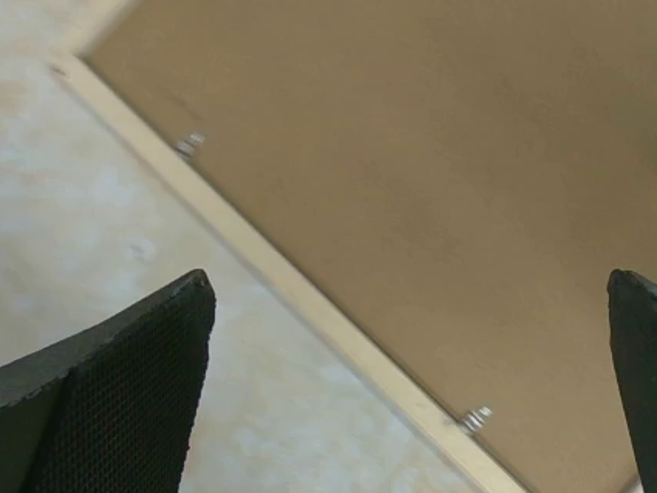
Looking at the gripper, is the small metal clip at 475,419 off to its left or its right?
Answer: Right.
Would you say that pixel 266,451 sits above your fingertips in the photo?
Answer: No.
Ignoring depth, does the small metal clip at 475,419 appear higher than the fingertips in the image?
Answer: No.
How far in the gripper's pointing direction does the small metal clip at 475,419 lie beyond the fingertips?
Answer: About 68 mm.
